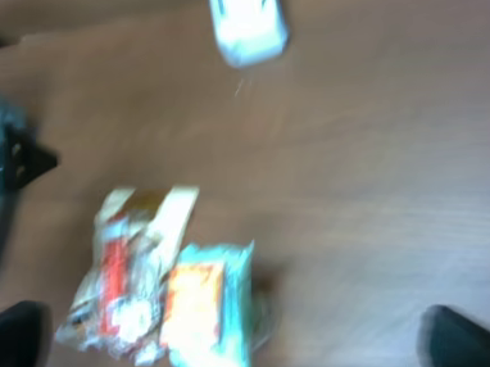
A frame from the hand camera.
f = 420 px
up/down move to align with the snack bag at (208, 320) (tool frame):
20.6 cm down
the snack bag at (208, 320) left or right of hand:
left
